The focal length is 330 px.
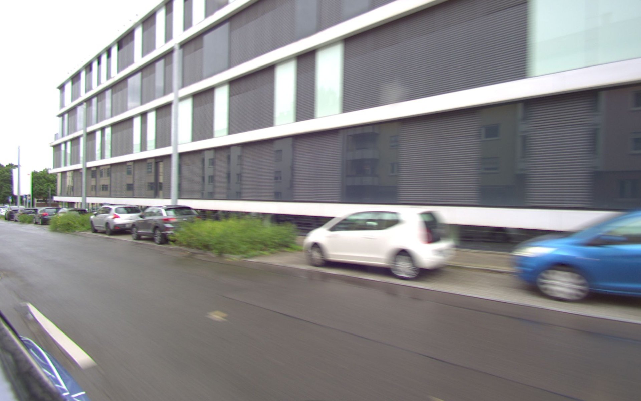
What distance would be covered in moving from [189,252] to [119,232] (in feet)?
26.7

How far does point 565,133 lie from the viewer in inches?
354

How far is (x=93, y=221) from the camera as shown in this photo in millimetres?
19065

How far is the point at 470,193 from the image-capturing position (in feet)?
34.7

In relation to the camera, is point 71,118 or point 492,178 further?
point 71,118

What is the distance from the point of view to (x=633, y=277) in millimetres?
4751

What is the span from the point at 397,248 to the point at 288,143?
1014 cm

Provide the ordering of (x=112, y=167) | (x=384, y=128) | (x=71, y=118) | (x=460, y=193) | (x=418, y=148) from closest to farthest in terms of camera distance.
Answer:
(x=460, y=193) < (x=418, y=148) < (x=384, y=128) < (x=112, y=167) < (x=71, y=118)

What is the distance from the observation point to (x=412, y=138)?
11838 millimetres

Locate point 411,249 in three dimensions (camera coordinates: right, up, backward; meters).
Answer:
(1.91, -0.98, -6.66)

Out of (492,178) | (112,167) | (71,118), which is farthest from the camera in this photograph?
(71,118)

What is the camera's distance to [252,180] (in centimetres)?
1769

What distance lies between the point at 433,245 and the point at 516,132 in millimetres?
5384

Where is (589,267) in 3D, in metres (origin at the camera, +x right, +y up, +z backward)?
(4.15, -1.00, -5.06)

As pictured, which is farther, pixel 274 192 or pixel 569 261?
pixel 274 192

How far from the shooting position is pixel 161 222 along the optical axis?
1338 centimetres

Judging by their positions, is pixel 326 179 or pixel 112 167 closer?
pixel 326 179

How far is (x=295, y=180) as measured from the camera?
15527 millimetres

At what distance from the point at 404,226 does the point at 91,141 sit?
128ft

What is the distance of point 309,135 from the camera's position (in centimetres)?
1496

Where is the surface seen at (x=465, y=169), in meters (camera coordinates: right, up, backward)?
(4.79, 0.92, -10.65)

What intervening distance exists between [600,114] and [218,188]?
1721 centimetres

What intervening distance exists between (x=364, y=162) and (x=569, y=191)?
650cm
